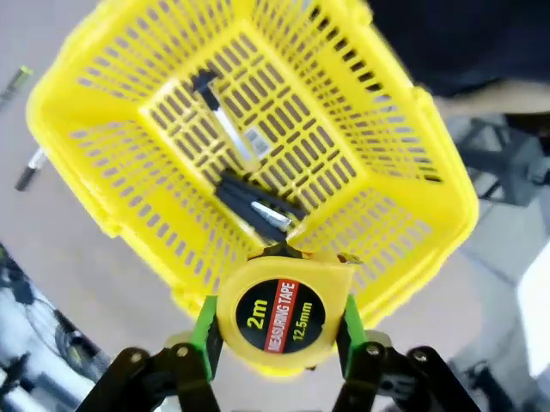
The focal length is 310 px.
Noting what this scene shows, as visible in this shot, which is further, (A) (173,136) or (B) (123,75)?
(A) (173,136)

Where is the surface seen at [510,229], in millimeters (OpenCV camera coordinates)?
(1234, 76, 1312)

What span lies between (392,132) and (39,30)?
20.38 inches

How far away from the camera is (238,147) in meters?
0.388

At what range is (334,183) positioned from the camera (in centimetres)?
42.5

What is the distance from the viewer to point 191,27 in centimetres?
28.5

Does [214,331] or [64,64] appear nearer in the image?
[214,331]

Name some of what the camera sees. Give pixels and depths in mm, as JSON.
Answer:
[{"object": "knife", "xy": [225, 120], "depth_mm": 377}, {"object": "stapler", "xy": [258, 207], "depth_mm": 394}, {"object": "tape measure", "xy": [277, 315], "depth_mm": 121}]

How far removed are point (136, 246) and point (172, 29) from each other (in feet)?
0.696

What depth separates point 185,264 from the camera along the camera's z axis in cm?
26.3

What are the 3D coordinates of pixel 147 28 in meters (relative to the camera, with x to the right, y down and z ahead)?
(-0.115, -0.169, 0.231)

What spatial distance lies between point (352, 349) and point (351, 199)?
335 millimetres

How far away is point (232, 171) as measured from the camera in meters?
0.403

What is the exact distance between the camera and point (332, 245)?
37.2 centimetres

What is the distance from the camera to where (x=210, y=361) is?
0.364ft

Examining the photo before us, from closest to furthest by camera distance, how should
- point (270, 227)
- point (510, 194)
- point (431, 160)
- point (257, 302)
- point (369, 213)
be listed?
1. point (257, 302)
2. point (431, 160)
3. point (369, 213)
4. point (270, 227)
5. point (510, 194)

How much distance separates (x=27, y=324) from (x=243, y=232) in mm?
681

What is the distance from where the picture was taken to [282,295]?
4.70 inches
